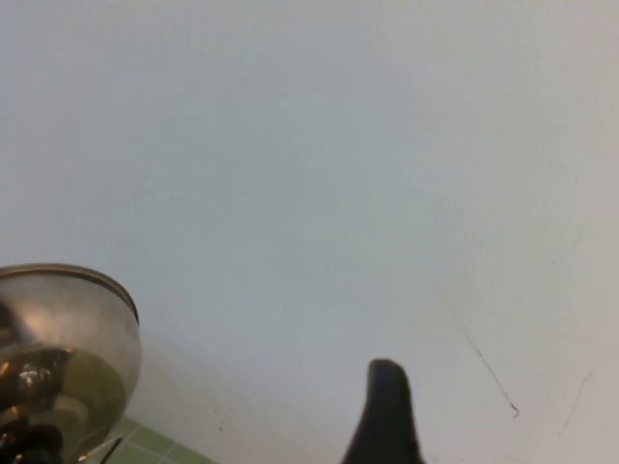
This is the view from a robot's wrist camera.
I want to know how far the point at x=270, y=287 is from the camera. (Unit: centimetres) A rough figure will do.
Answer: Its depth is about 53 centimetres.
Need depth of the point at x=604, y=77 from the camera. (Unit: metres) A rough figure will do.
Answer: I'd say 0.38 metres.
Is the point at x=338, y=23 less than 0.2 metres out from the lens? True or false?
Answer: false
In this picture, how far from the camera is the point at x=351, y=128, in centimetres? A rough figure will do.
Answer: Depth: 45 centimetres.
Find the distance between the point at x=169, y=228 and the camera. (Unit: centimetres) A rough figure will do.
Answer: Its depth is about 54 centimetres.
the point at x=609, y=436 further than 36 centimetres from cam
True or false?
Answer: true
